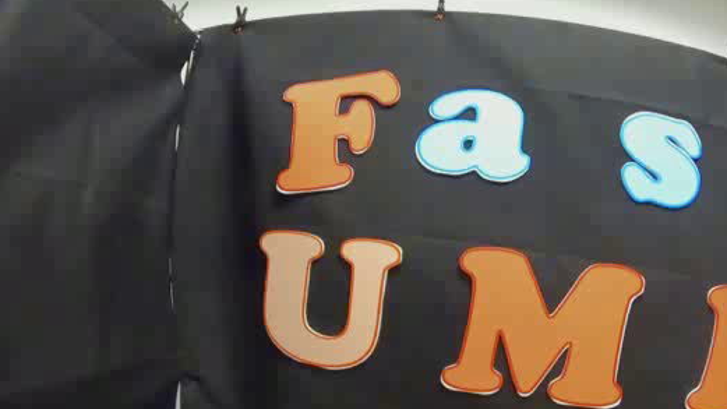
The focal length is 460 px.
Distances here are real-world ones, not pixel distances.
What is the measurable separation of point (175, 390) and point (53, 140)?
2.249 feet

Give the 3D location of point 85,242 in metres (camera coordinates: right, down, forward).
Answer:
(-0.512, 0.051, 0.710)

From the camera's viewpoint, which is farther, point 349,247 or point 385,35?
point 385,35

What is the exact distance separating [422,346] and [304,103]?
0.648 metres

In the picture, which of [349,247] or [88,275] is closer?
[88,275]

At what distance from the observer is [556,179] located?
80.5 centimetres

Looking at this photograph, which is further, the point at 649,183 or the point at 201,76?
the point at 201,76

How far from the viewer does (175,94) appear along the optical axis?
104.2 centimetres

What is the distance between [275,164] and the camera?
0.982 meters

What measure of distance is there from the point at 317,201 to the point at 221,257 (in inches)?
10.65

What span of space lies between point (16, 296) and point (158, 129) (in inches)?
22.31

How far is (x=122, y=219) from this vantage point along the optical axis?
0.825 metres

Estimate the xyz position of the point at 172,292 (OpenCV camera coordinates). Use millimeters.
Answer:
(-451, 216, 960)

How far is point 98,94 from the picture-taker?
76.6 centimetres

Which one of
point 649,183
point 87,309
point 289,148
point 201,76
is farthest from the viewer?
point 201,76

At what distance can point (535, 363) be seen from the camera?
714mm

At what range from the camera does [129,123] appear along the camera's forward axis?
0.865m

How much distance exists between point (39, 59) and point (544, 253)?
100.0cm

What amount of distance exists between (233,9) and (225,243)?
776 millimetres

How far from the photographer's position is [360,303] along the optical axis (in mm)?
845

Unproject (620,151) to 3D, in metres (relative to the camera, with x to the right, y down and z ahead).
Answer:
(0.503, -0.145, 0.784)

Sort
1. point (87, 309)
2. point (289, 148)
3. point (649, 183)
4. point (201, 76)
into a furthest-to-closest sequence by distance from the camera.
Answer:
point (201, 76), point (289, 148), point (649, 183), point (87, 309)

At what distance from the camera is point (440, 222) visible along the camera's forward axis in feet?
2.754
